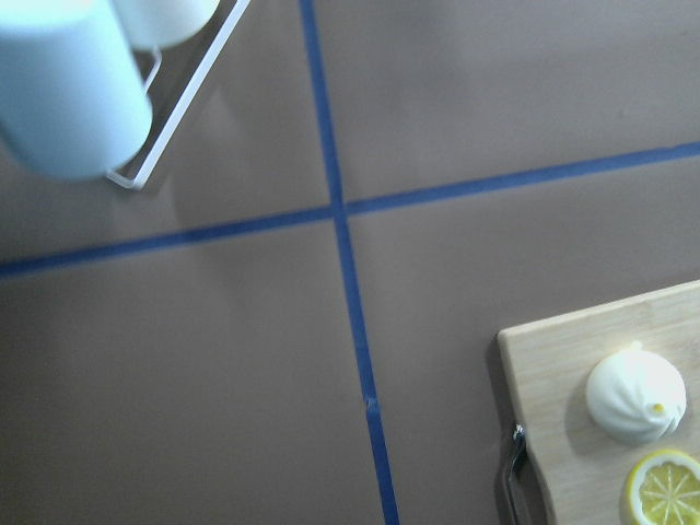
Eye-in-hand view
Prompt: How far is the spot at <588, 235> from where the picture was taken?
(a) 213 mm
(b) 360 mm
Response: b

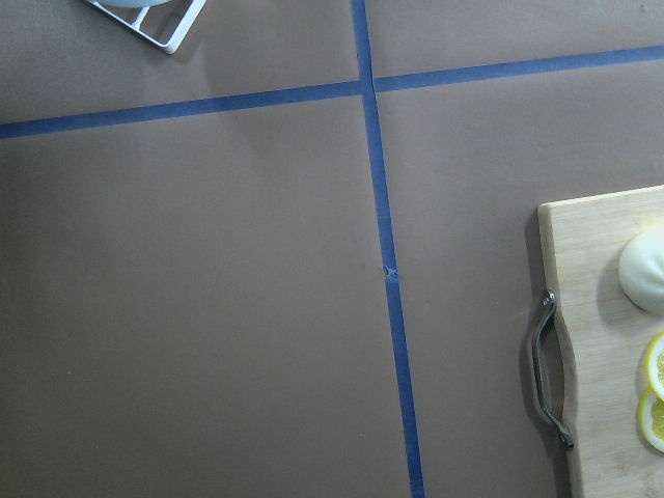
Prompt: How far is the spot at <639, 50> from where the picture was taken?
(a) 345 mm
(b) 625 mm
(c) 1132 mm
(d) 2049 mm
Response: a

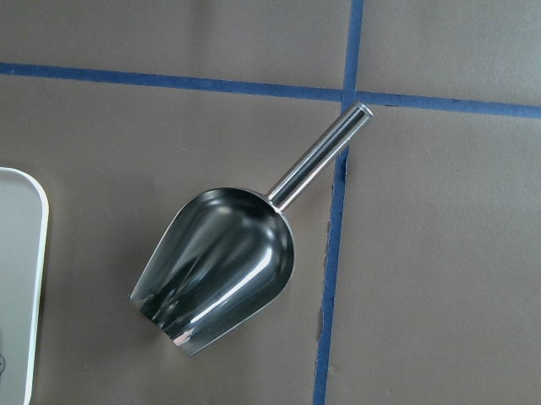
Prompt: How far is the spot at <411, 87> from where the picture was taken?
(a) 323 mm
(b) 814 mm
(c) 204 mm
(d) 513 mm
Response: a

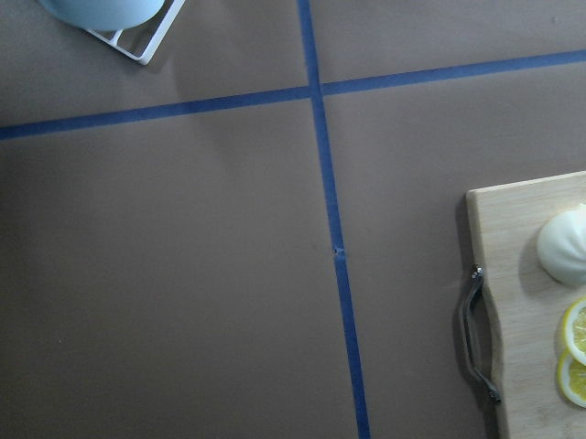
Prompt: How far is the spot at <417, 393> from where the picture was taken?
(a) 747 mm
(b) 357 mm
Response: b

